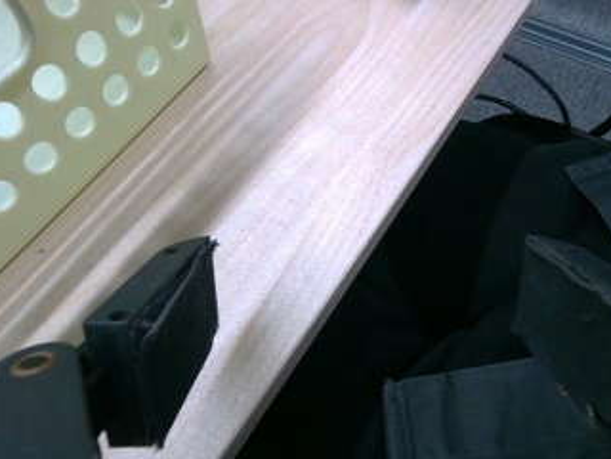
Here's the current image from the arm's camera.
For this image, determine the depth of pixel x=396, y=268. 11.3 inches
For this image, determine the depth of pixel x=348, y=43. 6.7 inches
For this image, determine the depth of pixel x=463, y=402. 7.2 inches
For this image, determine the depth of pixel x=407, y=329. 9.3 inches
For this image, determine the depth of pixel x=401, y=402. 7.3 inches
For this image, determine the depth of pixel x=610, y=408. 2.5 inches
